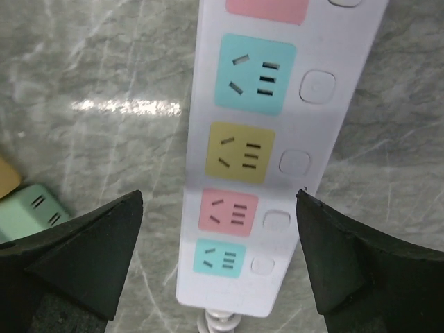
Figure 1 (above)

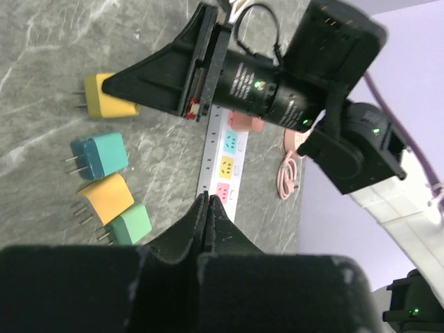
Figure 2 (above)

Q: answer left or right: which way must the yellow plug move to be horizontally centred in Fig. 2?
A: Right.
